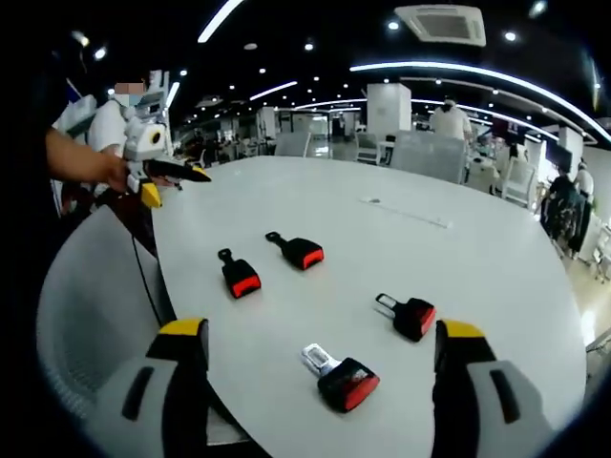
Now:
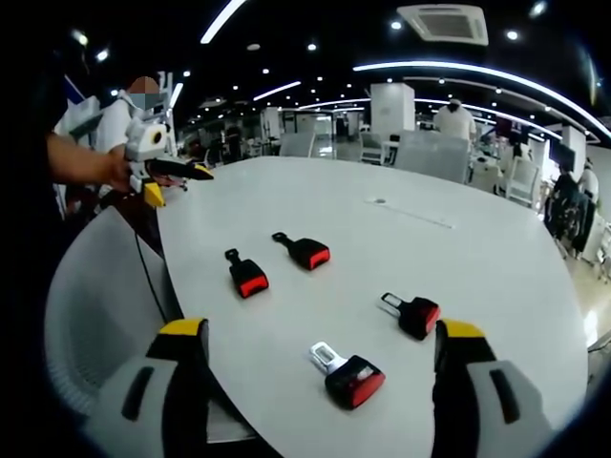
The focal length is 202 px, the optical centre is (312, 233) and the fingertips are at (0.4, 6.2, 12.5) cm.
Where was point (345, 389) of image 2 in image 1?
[339, 392]
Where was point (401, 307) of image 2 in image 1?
[396, 308]
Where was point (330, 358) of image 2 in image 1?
[323, 360]
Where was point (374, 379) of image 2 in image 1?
[368, 382]
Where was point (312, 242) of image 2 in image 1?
[306, 242]
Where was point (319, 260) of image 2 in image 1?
[312, 260]
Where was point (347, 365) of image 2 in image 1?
[340, 368]
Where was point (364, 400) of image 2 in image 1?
[357, 403]
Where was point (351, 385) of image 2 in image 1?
[345, 388]
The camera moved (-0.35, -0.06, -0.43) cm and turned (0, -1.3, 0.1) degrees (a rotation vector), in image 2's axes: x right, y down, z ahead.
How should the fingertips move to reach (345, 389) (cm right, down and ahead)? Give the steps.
Same point in image 1: (339, 392)
Lens distortion: too large to triangulate
Estimated depth: about 14.6 cm
Right of the camera: about 3.1 cm
Down from the camera: about 14.7 cm
From the fingertips = (right, down, depth) - fingertips = (3.1, 14.7, 14.6) - (0.4, 6.2, 12.5) = (2.7, 8.5, 2.1) cm
Would closing now pinch that exact spot? no
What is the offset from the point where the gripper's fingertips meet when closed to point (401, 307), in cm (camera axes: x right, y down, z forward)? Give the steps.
Same point in image 1: (396, 308)
Lens distortion: too large to triangulate
Estimated depth: about 24.1 cm
Right of the camera: about 11.9 cm
Down from the camera: about 10.0 cm
From the fingertips = (right, down, depth) - fingertips = (11.9, 10.0, 24.1) - (0.4, 6.2, 12.5) = (11.5, 3.8, 11.6) cm
Would closing now pinch that exact spot? no
